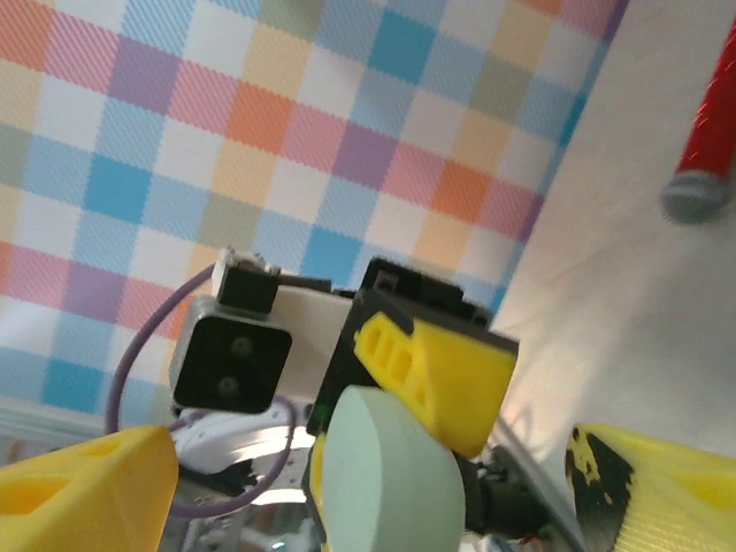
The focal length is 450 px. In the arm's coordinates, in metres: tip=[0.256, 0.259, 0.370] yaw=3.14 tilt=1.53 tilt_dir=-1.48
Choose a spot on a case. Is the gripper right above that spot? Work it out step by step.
Case: pixel (385, 484)
Spot straight below the gripper: right of the image
Error right in the image ≈ -0.012 m
Error up in the image ≈ 0.001 m
Image right, in the arm's axes = (cos(yaw), sin(yaw)) = (cos(3.14), sin(3.14)) = (-1.000, 0.002)
Image up, in the arm's axes = (-sin(yaw), cos(yaw)) = (-0.002, -1.000)
Move = error right × image right + error up × image up = -0.012 × (-1.000, 0.002) + 0.001 × (-0.002, -1.000) = (0.012, -0.001) m
Target = tip + move = (0.256, 0.259) + (0.012, -0.001) = (0.268, 0.258) m
Distance to move = √(0.012² + (-0.001)²) = 0.012 m
Lined up (within 0.02 m)? 0.012 < 0.02, so yes
